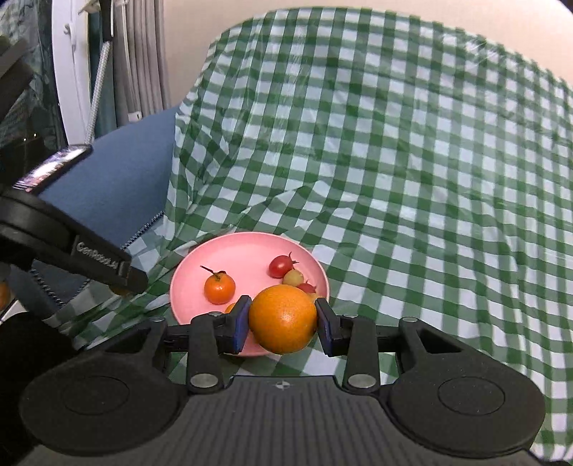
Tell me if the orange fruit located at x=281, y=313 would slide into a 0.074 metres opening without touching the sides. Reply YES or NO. YES
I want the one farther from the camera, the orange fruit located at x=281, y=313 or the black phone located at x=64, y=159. the black phone
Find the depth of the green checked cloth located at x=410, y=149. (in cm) 50 centimetres
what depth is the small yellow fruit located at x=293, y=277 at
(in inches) 13 inches
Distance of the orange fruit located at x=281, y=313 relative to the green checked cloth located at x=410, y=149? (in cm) 52 centimetres
